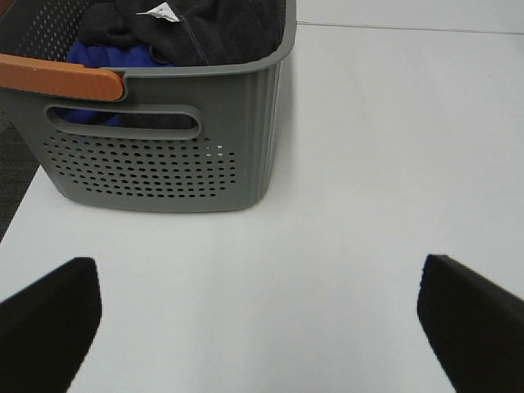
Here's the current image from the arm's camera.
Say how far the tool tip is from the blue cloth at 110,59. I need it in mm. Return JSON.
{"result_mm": 389}
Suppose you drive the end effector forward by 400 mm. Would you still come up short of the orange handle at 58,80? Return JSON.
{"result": false}
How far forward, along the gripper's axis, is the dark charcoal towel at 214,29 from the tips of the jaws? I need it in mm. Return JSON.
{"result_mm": 404}
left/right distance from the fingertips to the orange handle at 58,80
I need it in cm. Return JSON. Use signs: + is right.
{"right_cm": -13.6}
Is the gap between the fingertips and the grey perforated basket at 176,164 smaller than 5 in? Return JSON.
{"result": false}
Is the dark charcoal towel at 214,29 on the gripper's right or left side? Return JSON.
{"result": "left"}
